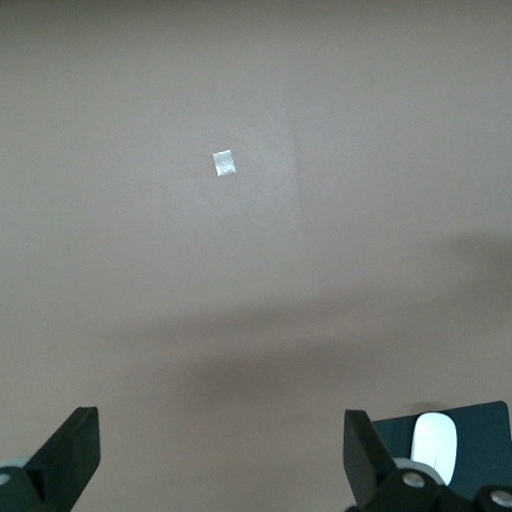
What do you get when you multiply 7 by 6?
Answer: Forty-two.
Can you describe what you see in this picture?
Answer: A plain greyish-beige surface with a small shiny silver square on it, a white computer mouse on a dark pad at the lower right, and my two black gripper fingers at the bottom corners.
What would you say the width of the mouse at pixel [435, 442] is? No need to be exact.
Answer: 59 mm
